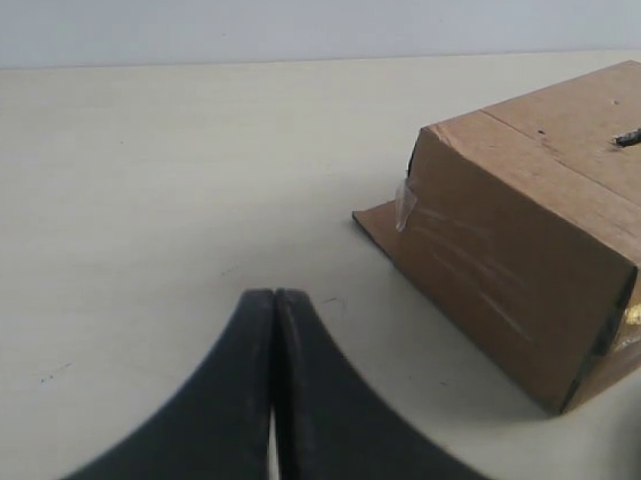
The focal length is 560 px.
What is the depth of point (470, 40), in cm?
64.9
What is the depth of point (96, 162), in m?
0.471
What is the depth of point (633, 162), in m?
0.287
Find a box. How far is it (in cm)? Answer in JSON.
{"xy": [527, 229], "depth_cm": 26.6}
